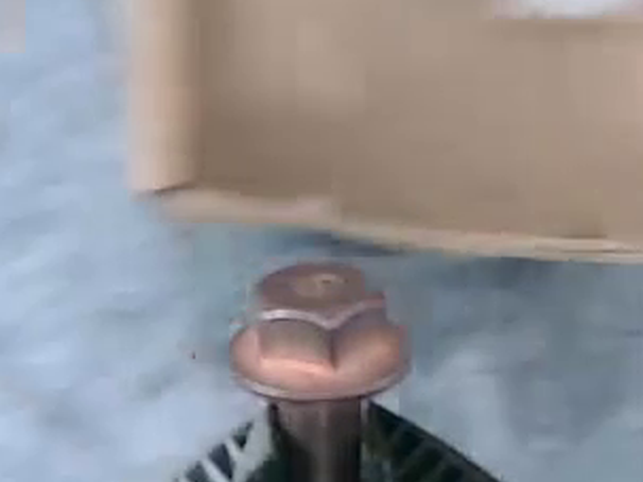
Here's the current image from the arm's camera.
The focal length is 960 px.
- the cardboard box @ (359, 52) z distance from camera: 19.8 centimetres
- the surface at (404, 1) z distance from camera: 19.9 centimetres
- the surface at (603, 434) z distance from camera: 18.1 centimetres
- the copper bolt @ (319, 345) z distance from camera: 10.9 centimetres
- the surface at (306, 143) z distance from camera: 19.5 centimetres
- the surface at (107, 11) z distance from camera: 20.2 centimetres
